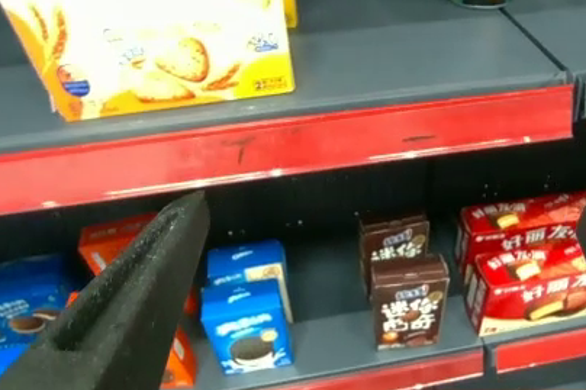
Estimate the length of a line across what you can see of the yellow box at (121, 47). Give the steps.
Real size: about 16.8 cm
Edge pixels: (23, 47), (287, 47)
Apparent size = 287 - 23 = 264 px
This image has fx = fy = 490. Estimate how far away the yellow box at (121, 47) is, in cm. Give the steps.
Distance from the camera = focal length * real size / apparent size = 490 * 16.8 / 264 = 31.2 cm
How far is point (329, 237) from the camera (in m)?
0.82
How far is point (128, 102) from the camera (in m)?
0.35
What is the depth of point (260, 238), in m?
0.82
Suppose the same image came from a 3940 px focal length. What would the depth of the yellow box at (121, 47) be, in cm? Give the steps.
Distance from the camera = focal length * real size / apparent size = 3940 * 16.8 / 264 = 250.7 cm
